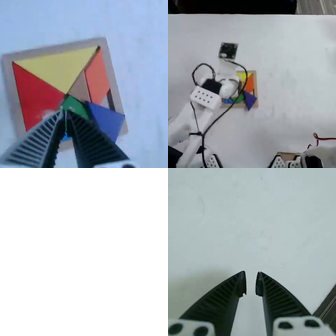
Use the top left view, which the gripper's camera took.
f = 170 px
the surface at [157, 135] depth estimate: 8.3 inches.
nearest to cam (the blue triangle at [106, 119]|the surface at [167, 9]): The blue triangle at [106, 119].
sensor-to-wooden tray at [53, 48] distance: 7.5 inches.
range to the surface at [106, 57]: 7.9 inches.
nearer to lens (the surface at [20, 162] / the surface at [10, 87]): The surface at [20, 162].
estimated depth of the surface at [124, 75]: 8.3 inches.
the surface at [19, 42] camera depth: 7.6 inches.
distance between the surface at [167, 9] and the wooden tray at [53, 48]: 6.4 inches.
